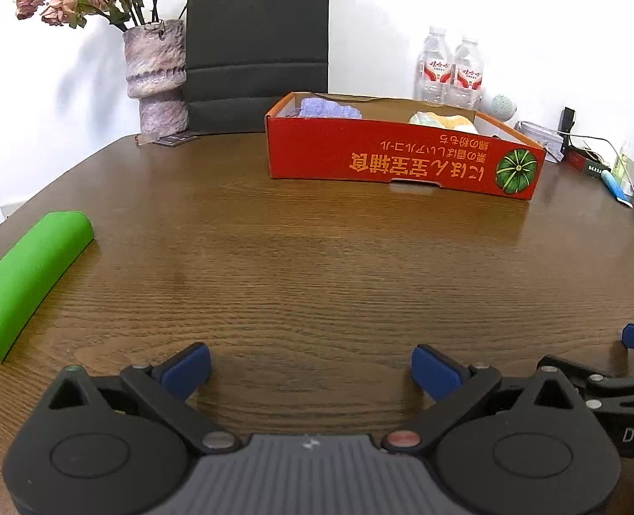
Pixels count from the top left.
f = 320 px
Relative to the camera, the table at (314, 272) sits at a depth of 21.2 cm.
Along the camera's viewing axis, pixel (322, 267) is 21.7 cm out.
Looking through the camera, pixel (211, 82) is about 47.6 cm away.
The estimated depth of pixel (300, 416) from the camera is 13.0 cm.
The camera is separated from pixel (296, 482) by 4.6 cm.
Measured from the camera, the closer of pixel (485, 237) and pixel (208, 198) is pixel (485, 237).
